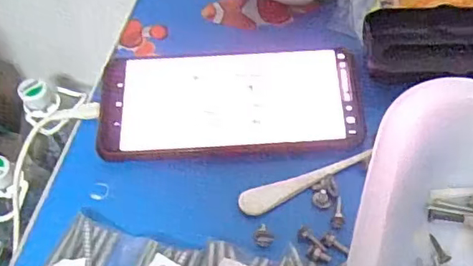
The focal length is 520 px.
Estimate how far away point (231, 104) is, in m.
0.328
